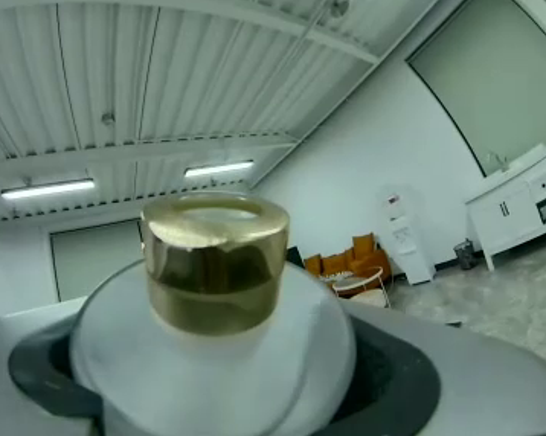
Query: Please tell me the depth of point [25, 141] as seen from the camera. Tell me briefly.
Result: 1.46 m from the camera.
Query: which is deeper point [392, 121] or point [350, 37]
Tell me briefly.
Result: Point [392, 121].
Query: Compute the norm of the vector from point [293, 61] to point [392, 214]. Tell me briefly.
Result: About 2.25 m, straight-line.
